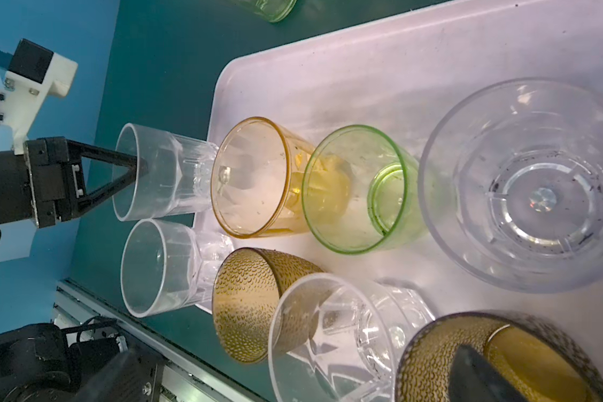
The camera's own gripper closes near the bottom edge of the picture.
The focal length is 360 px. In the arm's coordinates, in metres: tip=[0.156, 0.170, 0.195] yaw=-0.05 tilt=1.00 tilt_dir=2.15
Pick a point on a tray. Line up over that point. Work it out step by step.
Tray: at (385, 73)
Going straight down, the gripper lands at: (418, 329)
Offset right in the picture ≈ -0.049 m
Offset up in the picture ≈ 0.175 m
Picture right, in the arm's axes = (cos(yaw), sin(yaw)) = (cos(-0.05), sin(-0.05)) = (0.999, -0.050)
Picture up, in the arm's axes = (-sin(yaw), cos(yaw)) = (0.050, 0.999)
Move = offset right × picture right + offset up × picture up = -0.049 × (0.999, -0.050) + 0.175 × (0.050, 0.999) = (-0.040, 0.177) m
New position = tip + move = (0.156, 0.170) + (-0.040, 0.177) = (0.116, 0.347) m
Length of the move = √((-0.040)² + 0.177²) = 0.181 m
Lined up before the move (within 0.02 m)? 0.181 ≥ 0.02, so no
